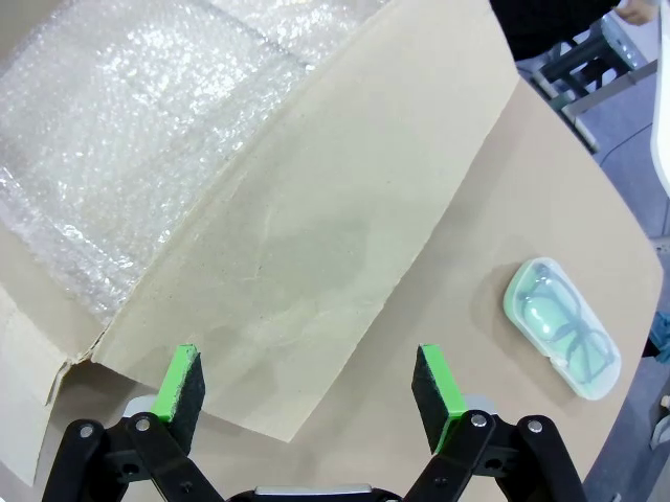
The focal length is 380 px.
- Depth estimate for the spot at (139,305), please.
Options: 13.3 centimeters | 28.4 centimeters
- 13.3 centimeters
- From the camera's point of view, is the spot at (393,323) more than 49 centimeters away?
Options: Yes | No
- No
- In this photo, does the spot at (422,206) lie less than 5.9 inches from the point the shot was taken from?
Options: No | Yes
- No
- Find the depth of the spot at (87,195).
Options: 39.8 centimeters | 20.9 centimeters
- 20.9 centimeters
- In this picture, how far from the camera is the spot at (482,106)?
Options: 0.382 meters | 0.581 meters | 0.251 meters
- 0.251 meters
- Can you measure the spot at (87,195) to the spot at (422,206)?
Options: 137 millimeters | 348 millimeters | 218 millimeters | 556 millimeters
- 218 millimeters
